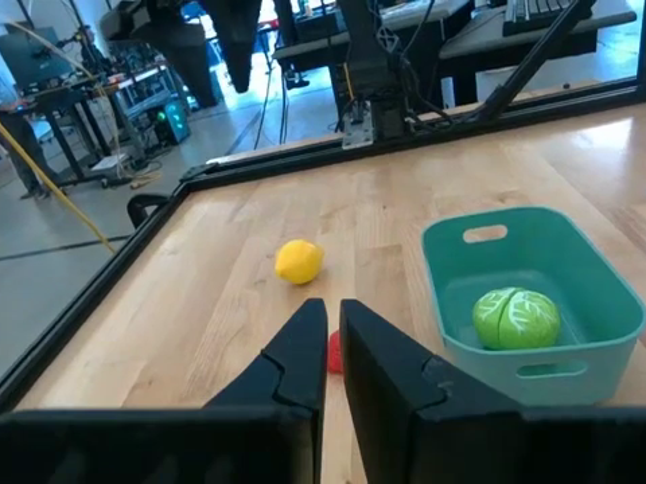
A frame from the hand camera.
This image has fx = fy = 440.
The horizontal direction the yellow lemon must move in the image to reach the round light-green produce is right.
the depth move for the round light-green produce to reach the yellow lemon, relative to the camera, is farther
